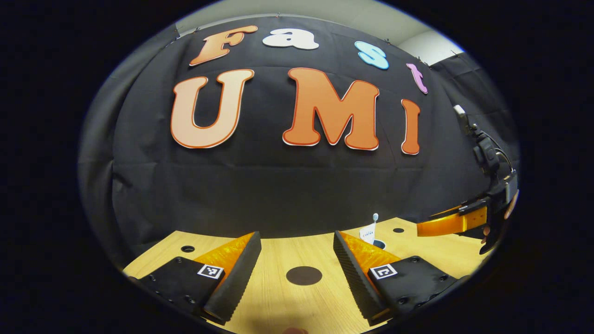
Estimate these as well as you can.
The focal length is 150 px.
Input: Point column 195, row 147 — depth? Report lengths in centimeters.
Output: Approximately 39.7 cm.
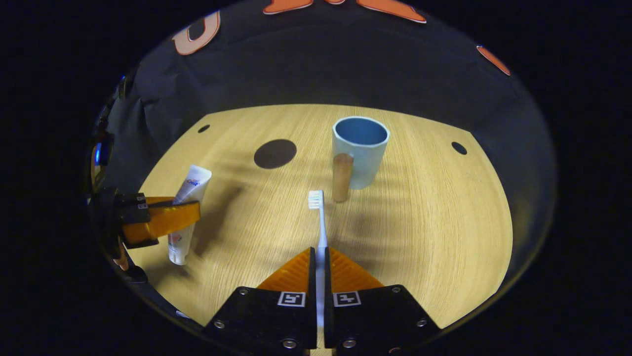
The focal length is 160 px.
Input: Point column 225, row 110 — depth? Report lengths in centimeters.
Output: Approximately 54.0 cm.
